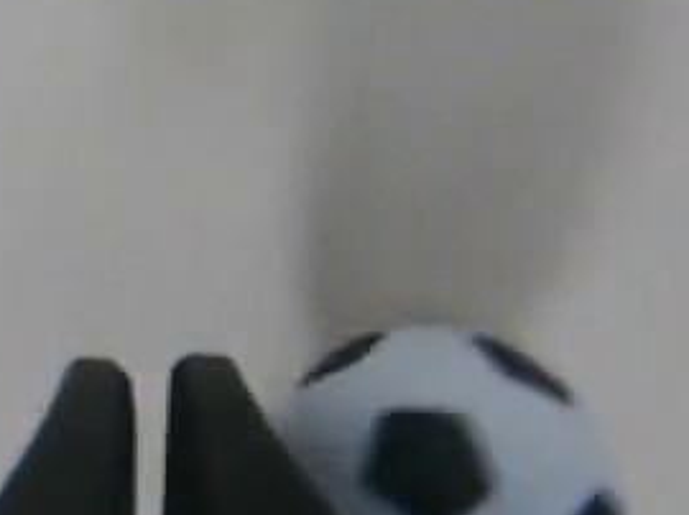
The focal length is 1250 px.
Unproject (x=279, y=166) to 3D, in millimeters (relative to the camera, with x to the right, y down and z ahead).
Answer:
(-7, -10, 137)

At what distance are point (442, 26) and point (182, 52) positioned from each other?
0.092ft

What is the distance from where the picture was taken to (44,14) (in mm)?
127

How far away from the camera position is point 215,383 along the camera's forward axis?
0.113 m

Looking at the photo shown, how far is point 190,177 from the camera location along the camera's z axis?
0.445ft

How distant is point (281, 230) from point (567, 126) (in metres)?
0.033

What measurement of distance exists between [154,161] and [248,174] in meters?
0.010

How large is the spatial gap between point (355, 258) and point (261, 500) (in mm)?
53

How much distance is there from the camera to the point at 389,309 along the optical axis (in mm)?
145

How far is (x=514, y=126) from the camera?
14.1 centimetres

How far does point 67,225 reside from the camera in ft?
0.442

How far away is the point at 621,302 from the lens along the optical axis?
0.492 feet

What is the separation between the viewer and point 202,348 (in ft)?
0.466

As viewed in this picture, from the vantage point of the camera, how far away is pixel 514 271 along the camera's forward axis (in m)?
0.146

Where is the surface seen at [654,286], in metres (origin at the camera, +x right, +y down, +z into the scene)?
(0.034, 0.003, 0.150)

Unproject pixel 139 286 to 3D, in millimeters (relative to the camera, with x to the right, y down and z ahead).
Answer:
(-23, 3, 139)

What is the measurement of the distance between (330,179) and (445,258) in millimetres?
16
